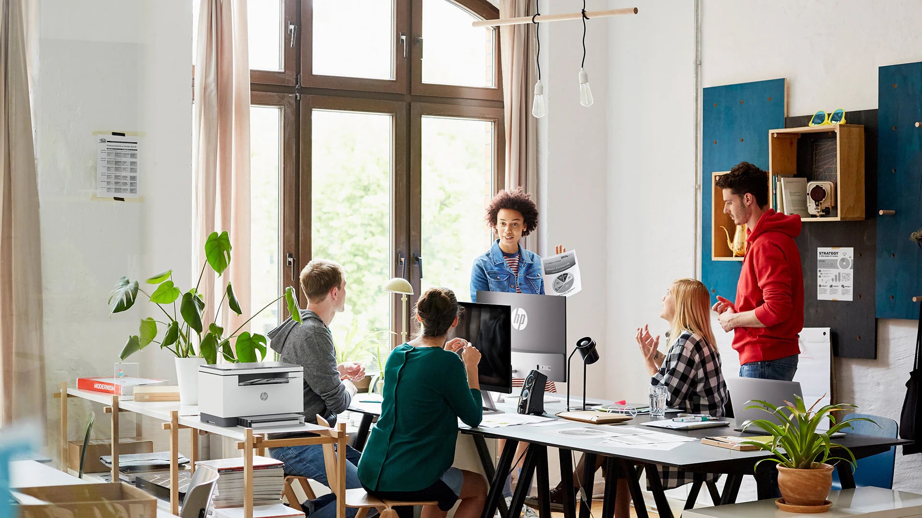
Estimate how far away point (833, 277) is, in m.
4.500
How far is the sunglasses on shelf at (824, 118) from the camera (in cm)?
446.5
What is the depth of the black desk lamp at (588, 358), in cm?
377.1
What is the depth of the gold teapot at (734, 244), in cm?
486.7
